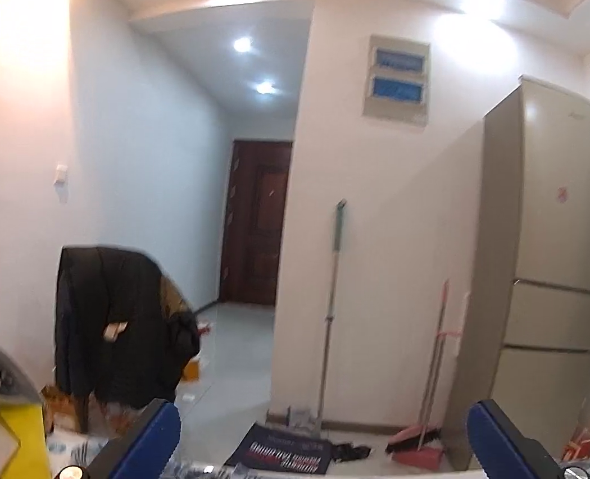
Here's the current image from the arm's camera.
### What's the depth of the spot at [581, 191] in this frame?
1.01 meters.

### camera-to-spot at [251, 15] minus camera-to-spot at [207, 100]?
-1.55 meters.

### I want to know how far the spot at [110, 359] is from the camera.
1.18 meters.

